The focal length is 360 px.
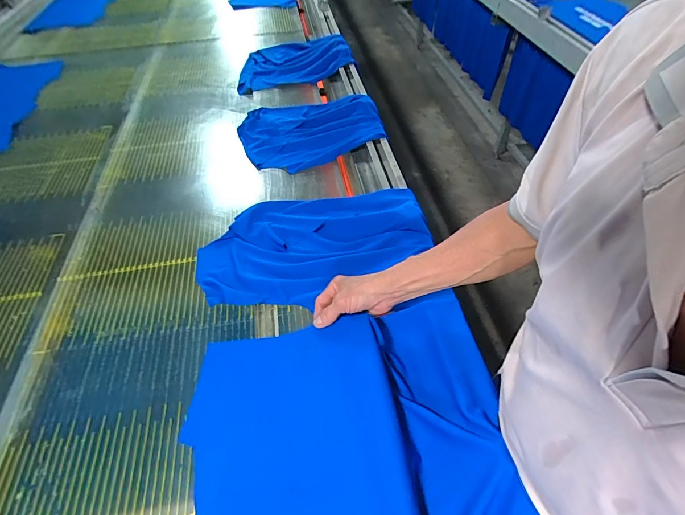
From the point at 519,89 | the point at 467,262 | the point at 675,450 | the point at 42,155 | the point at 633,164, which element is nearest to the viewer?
the point at 675,450

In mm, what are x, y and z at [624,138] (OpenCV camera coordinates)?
(173, -73, 218)

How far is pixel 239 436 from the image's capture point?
466 mm

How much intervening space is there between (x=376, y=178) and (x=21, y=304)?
0.691 metres

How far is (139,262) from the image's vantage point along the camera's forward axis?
647 millimetres

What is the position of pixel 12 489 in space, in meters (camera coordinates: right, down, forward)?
(-0.405, 0.284, 0.437)

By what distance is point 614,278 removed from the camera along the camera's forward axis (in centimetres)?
20.6

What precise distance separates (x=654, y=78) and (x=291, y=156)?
71.1cm

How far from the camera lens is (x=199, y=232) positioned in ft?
2.304

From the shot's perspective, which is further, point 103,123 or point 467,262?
point 103,123

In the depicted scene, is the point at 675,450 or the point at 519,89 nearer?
the point at 675,450

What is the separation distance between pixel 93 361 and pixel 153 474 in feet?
0.667

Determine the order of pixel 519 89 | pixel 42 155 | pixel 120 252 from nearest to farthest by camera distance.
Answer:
1. pixel 120 252
2. pixel 42 155
3. pixel 519 89

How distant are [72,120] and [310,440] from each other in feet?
3.591

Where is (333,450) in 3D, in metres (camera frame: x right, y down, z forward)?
(-0.011, 0.249, 0.458)

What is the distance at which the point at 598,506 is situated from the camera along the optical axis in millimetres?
249

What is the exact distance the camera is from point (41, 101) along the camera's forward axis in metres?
1.033

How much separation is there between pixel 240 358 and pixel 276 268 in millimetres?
166

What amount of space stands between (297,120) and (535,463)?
852 mm

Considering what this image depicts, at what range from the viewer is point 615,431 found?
215mm

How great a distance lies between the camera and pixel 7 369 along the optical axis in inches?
20.88

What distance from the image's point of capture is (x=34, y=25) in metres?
1.351

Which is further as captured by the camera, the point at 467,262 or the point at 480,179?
the point at 480,179
